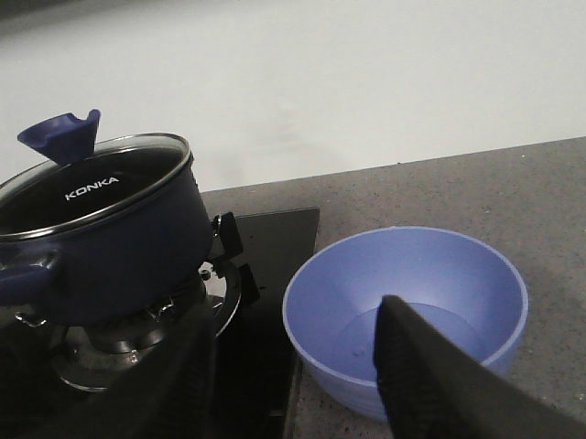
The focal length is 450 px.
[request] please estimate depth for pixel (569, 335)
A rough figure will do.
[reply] 32 centimeters
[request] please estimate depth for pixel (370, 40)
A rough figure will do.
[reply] 55 centimeters
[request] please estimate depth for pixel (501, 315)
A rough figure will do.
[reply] 28 centimeters
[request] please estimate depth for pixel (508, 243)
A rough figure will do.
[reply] 42 centimeters
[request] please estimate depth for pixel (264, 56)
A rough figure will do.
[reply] 57 centimeters
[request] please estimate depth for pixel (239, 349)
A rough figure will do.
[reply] 37 centimeters
